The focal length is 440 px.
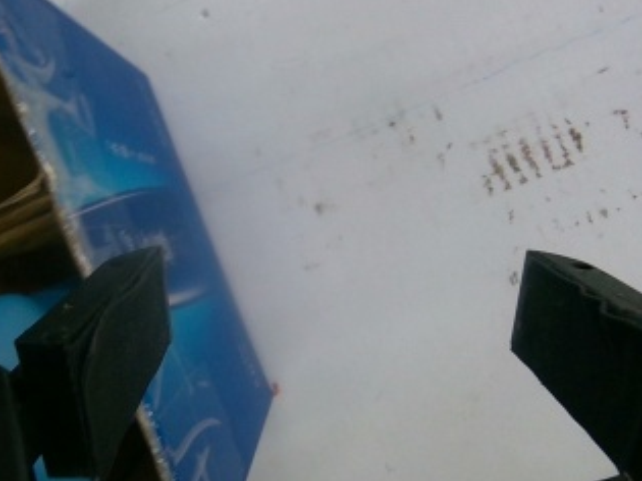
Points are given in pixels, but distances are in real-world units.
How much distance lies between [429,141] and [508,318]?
0.447ft

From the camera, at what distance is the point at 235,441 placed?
22.4 centimetres

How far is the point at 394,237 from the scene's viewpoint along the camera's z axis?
1.025ft

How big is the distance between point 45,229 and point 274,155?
15.1 cm

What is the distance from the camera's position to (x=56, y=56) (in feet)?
0.576

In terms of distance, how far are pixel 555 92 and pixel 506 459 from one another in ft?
0.856

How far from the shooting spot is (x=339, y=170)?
0.308m

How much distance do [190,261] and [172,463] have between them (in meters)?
0.120

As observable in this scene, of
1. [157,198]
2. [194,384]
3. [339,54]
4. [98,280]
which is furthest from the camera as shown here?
[339,54]

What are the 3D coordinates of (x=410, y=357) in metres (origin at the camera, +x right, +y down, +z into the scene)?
(0.064, 0.084, 0.320)

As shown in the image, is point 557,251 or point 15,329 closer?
point 15,329

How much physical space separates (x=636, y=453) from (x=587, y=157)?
288mm

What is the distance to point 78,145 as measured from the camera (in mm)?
166

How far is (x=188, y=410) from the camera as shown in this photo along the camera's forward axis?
184 millimetres

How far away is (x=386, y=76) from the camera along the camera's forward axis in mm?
304

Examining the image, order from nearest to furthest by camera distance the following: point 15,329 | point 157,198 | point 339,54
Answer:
point 15,329
point 157,198
point 339,54

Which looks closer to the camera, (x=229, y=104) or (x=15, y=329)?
(x=15, y=329)

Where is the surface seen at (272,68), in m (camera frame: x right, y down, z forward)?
(-0.034, -0.118, 0.303)

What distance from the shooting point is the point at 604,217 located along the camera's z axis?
31.3cm

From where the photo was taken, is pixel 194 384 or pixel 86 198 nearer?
pixel 86 198

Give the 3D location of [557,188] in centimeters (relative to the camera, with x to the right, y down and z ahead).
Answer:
(16.1, -3.6, 31.1)

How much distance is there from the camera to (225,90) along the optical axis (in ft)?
0.995

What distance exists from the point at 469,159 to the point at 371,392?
0.583ft
